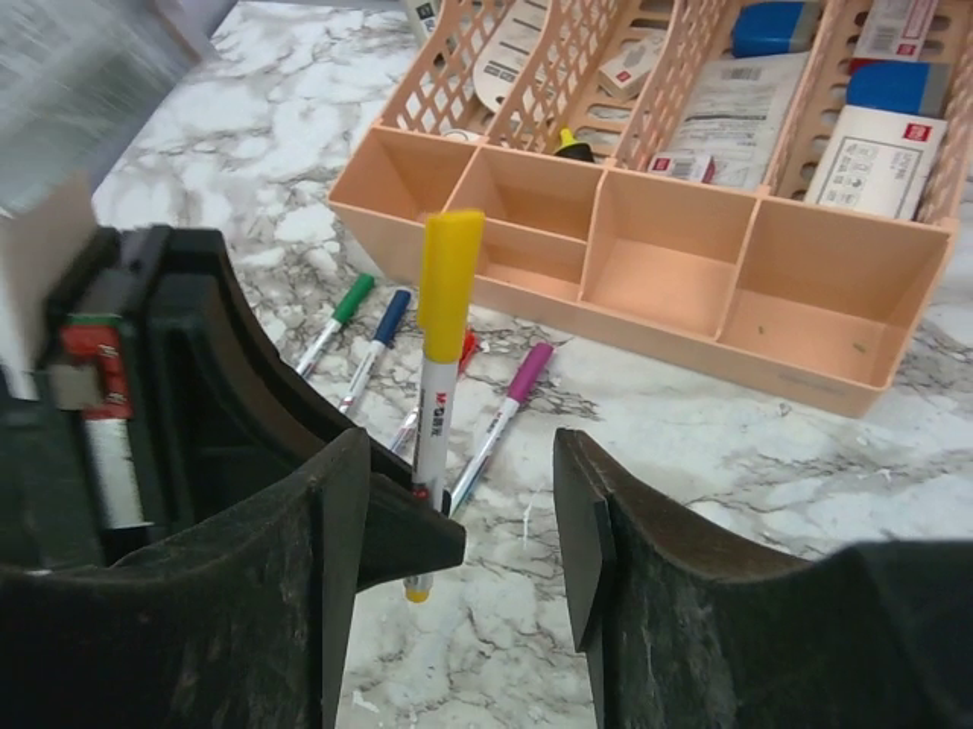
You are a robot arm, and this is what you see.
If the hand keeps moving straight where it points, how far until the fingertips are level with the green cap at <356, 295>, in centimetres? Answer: 23.8 cm
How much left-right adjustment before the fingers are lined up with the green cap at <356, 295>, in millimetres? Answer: left 86 mm
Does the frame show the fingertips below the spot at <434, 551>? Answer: no
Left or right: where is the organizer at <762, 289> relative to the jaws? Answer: right
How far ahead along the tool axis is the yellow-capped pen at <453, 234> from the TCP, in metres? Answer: 0.037 m
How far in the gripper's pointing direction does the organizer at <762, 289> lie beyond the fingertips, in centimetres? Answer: 17.9 cm
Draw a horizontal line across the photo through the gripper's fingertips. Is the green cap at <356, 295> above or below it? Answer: above
